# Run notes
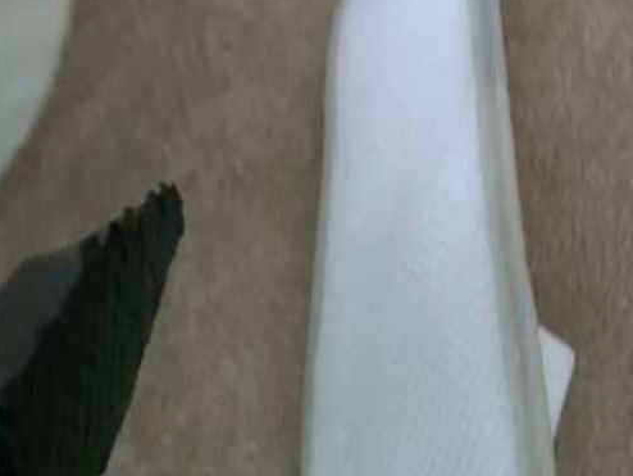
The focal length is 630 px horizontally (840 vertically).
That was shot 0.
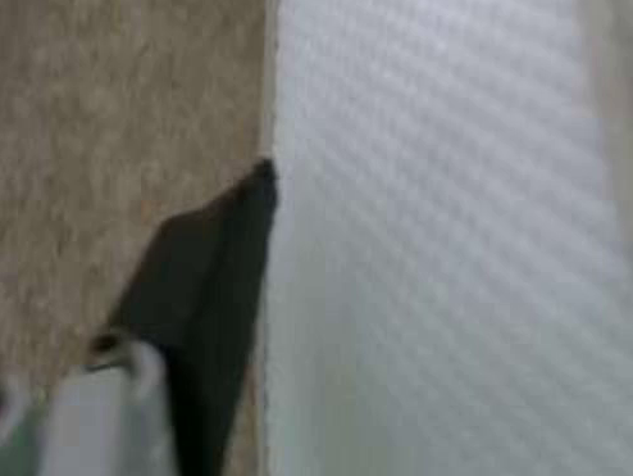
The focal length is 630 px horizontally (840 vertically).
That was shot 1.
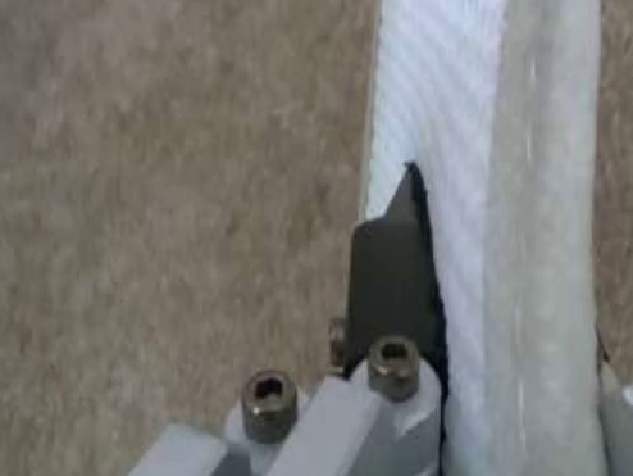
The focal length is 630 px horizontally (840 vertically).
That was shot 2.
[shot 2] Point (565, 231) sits 9 cm from the camera.
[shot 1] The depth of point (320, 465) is 15 cm.
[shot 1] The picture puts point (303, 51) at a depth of 16 cm.
